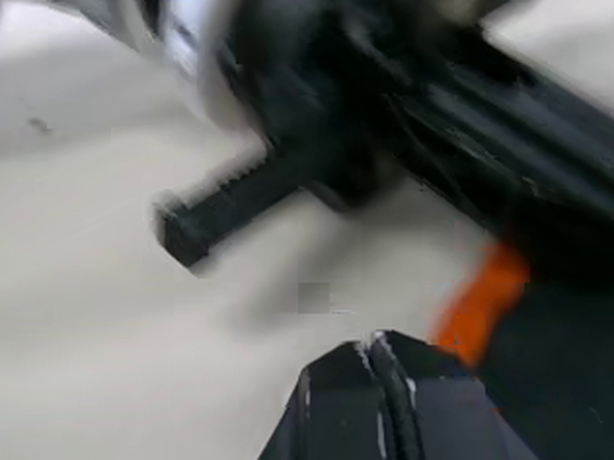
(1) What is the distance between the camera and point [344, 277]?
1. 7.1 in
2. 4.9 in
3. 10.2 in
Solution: 1
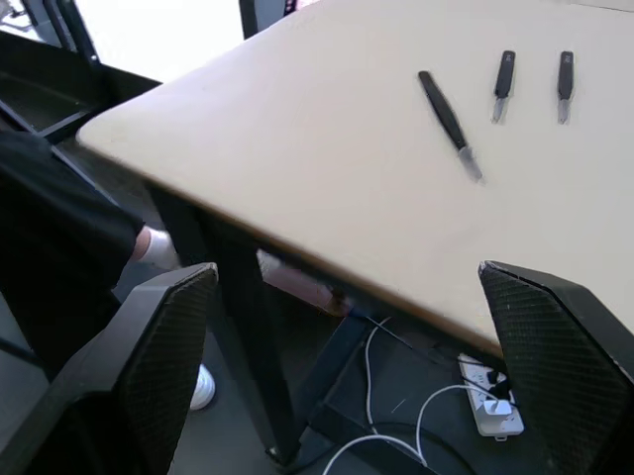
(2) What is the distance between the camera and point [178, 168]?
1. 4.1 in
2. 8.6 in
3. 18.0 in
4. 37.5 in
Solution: 2
